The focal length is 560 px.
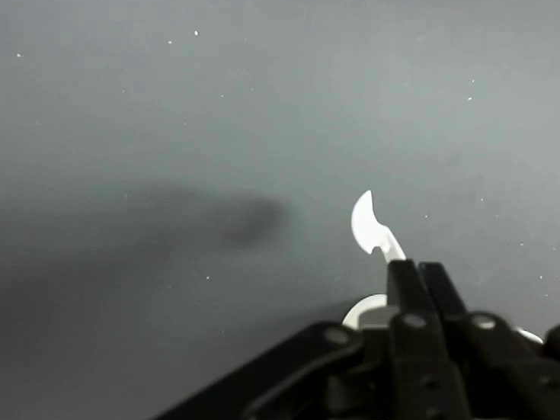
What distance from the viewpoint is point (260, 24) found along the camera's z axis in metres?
0.324

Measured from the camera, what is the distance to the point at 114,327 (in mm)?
310

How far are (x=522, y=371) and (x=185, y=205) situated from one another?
244 mm

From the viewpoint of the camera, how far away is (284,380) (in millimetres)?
104

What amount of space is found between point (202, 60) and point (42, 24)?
7.9 centimetres

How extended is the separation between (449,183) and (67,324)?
292mm

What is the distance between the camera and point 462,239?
0.459 m

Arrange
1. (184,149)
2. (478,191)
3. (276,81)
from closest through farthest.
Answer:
(184,149), (276,81), (478,191)

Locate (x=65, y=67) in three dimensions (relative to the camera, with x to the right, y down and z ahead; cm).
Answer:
(-10.0, -6.7, 27.5)

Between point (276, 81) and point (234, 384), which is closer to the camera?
point (234, 384)

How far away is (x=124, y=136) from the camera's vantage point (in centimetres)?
29.5

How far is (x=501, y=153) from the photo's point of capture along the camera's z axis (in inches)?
18.31

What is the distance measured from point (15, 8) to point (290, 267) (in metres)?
0.206

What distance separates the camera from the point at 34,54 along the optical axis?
267 millimetres

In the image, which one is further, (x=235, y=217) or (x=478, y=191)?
(x=478, y=191)

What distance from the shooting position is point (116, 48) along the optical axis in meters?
0.285

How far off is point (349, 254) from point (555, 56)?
0.872ft

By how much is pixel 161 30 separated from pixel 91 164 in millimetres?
77

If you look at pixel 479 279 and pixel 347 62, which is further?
pixel 479 279

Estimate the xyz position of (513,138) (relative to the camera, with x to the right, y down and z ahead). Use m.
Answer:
(0.201, -0.062, 0.470)

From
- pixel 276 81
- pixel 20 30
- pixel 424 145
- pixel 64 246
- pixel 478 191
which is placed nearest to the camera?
pixel 20 30

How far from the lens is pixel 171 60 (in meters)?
0.301

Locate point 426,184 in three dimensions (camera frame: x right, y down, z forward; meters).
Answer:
(0.112, -0.020, 0.422)
